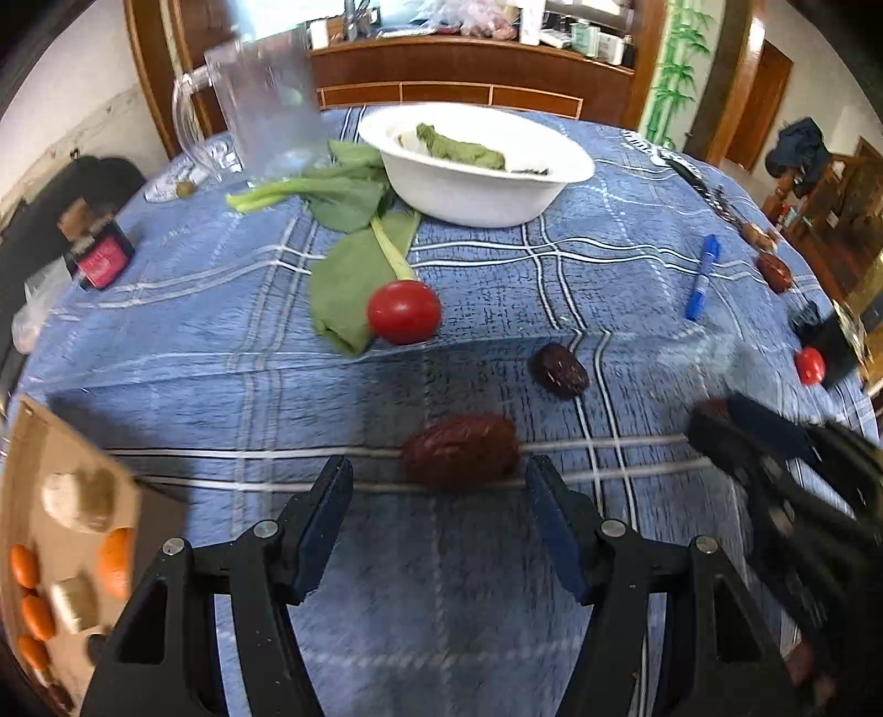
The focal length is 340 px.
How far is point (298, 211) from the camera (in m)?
0.212
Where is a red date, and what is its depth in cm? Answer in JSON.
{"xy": [464, 451], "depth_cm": 11.6}
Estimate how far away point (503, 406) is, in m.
0.145
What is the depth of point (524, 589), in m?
0.107
